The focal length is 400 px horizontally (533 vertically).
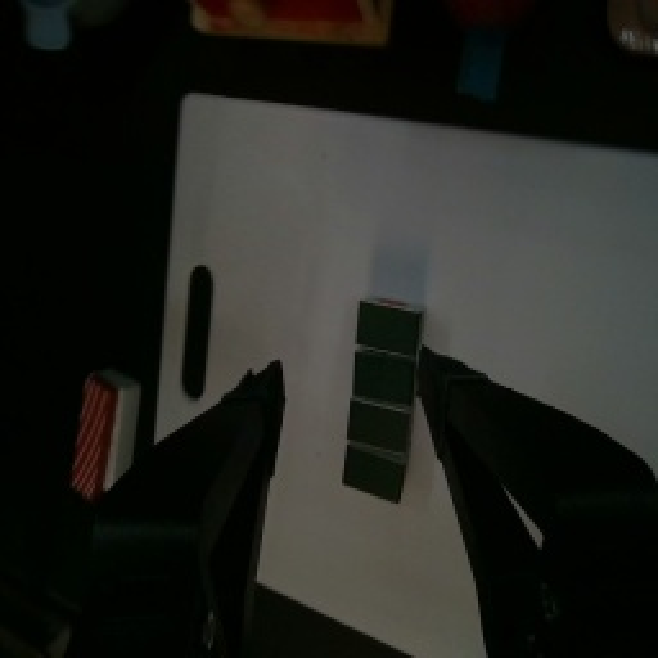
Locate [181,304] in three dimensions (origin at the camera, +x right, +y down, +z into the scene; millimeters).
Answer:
(-121, -15, 324)

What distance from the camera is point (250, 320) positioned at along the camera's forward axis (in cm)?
30.4

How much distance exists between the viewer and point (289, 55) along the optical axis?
285mm

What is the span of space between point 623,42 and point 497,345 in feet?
0.465

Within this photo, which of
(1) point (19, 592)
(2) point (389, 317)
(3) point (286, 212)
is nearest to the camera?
(2) point (389, 317)

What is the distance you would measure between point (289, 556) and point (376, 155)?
0.226 m

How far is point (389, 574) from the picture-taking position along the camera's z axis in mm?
277

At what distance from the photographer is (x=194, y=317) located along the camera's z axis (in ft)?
1.051

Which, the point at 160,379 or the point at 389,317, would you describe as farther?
the point at 160,379

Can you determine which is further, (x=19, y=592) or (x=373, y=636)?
(x=19, y=592)

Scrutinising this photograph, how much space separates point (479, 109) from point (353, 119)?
0.081 meters

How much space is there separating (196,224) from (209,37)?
10.7 centimetres

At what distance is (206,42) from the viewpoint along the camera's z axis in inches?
12.04

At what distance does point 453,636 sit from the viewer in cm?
26.6

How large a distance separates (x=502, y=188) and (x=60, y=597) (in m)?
0.464

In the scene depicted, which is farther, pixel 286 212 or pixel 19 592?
pixel 19 592

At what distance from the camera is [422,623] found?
271 millimetres

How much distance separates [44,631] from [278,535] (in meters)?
0.276

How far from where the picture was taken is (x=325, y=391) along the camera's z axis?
288 millimetres

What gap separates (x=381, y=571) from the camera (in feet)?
0.915

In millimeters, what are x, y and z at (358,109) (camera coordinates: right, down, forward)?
(18, -112, 271)

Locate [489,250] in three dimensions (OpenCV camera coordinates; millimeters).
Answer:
(99, -37, 251)

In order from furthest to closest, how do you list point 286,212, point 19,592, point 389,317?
point 19,592
point 286,212
point 389,317
